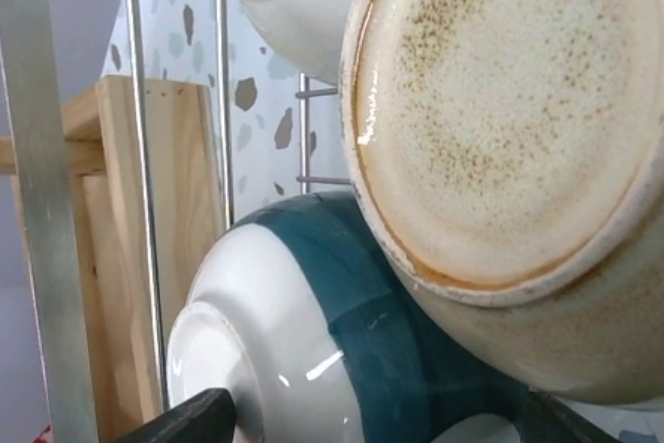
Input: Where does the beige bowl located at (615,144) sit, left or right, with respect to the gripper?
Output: Right.
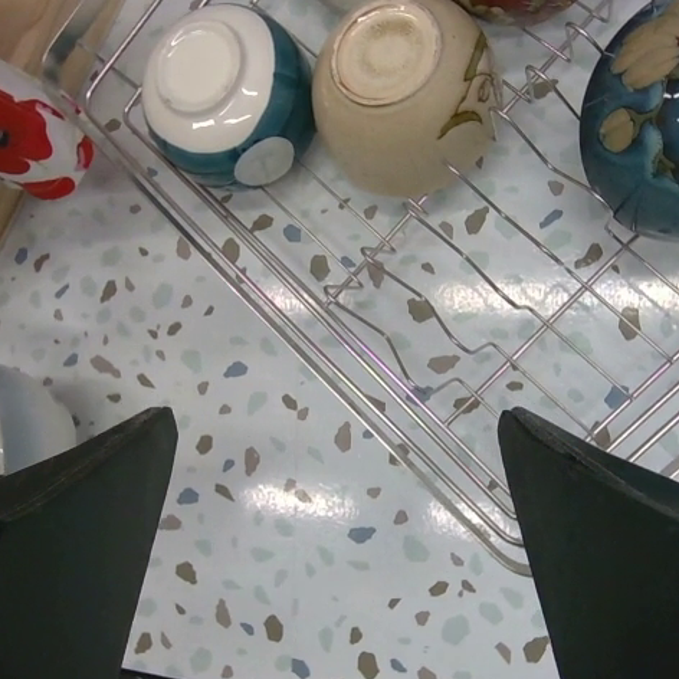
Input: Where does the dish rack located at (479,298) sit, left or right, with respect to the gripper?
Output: Right.
